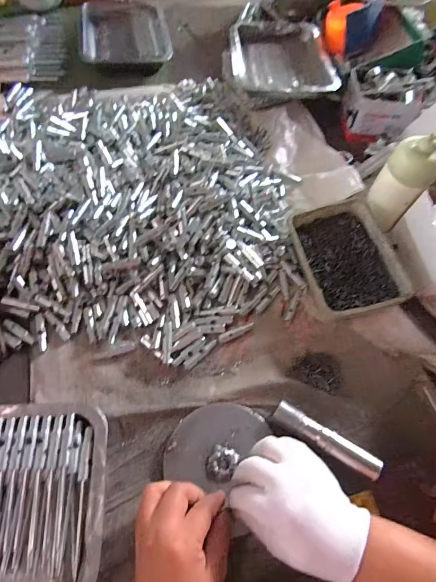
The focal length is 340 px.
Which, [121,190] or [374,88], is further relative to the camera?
[374,88]

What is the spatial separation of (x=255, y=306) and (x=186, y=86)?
0.507 meters

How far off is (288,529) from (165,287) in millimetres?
307

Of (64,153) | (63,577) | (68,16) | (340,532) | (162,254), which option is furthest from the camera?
(68,16)

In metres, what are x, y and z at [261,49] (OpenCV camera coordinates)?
(0.090, -0.503, 0.717)

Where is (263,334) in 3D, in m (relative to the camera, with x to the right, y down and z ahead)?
(0.062, 0.058, 0.465)

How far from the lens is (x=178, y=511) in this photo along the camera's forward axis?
31.0 cm

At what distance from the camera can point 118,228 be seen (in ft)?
1.585

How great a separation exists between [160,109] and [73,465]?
56.1cm

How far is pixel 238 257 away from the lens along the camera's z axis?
0.480 m

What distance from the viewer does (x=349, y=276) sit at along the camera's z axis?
0.487 metres

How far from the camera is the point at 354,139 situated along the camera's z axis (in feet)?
2.172

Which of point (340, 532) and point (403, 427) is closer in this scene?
point (340, 532)

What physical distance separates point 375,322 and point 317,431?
0.604 feet

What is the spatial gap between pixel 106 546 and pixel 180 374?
185mm

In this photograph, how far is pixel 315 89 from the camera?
60.1 cm

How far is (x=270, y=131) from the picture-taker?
2.149 feet

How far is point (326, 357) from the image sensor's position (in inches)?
17.55

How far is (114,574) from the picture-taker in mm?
331

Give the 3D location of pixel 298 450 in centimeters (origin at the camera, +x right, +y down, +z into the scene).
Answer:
(7.8, 15.4, 33.3)

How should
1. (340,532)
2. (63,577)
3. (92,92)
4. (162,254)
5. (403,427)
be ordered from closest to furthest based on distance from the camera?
(340,532) → (63,577) → (403,427) → (162,254) → (92,92)

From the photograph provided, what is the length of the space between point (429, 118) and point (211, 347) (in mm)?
484
